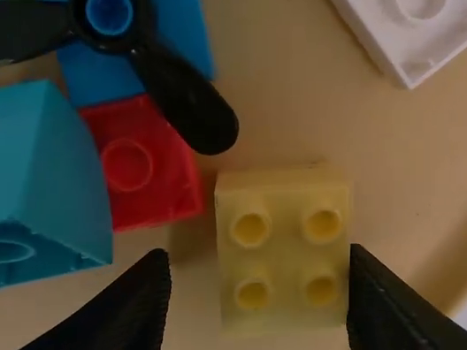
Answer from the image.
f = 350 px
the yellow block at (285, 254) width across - 3.2 cm.
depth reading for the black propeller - 7.0 cm.
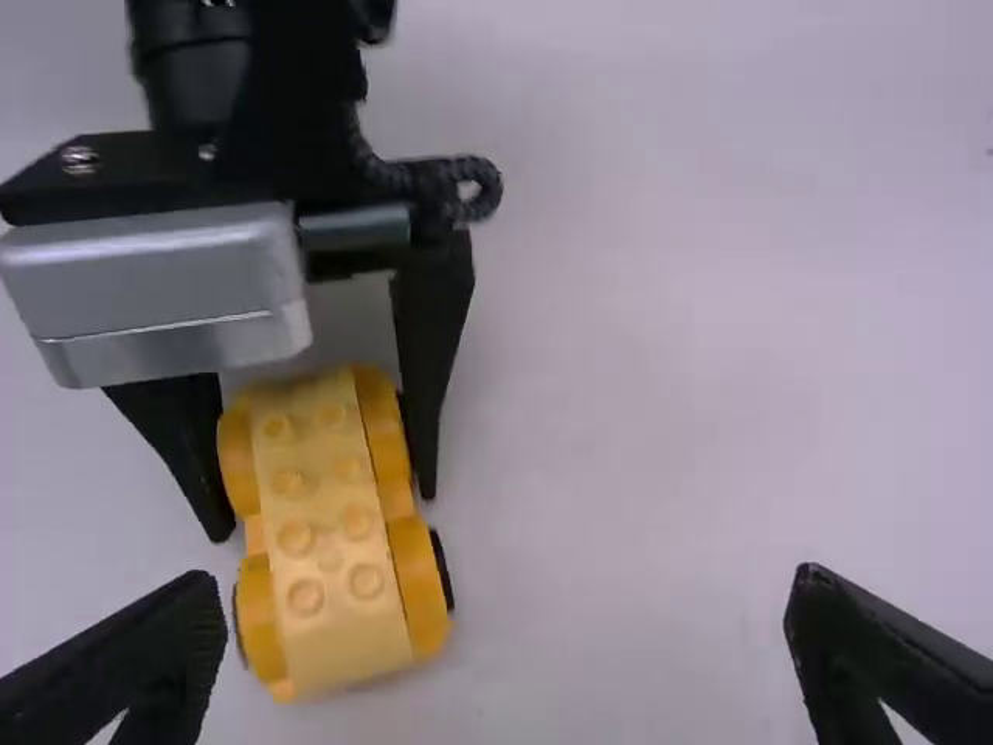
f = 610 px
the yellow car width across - 4.9 cm.
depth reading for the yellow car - 16.4 cm.
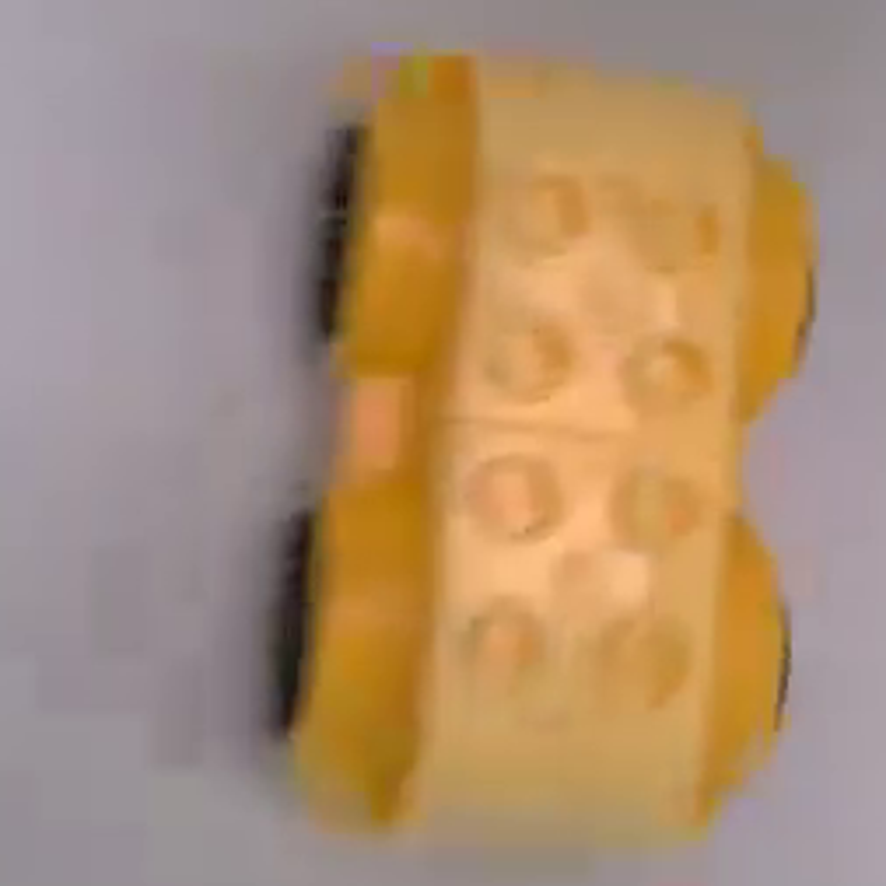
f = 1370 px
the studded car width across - 4.9 cm.
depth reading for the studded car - 14.6 cm.
